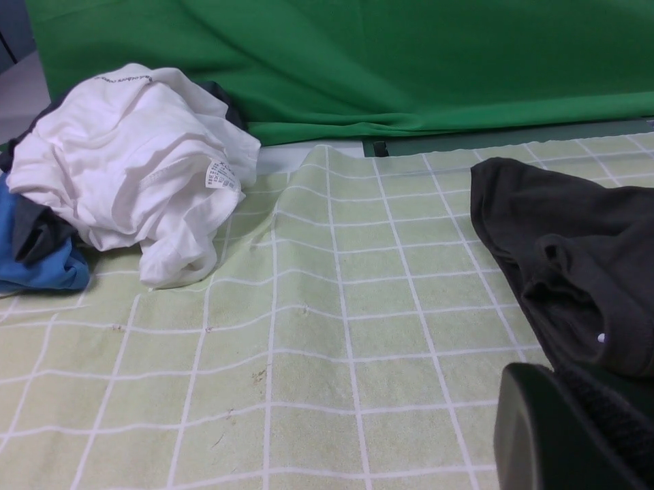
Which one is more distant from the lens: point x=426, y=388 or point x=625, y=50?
I'd go with point x=625, y=50.
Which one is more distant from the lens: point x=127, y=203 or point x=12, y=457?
I'd go with point x=127, y=203.
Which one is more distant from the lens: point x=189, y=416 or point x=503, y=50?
I'd go with point x=503, y=50.
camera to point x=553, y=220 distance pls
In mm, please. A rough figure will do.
It's about 438 millimeters away.
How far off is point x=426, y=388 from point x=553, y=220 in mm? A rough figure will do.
~178 millimeters
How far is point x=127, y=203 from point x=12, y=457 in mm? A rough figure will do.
Looks like 197 millimeters.
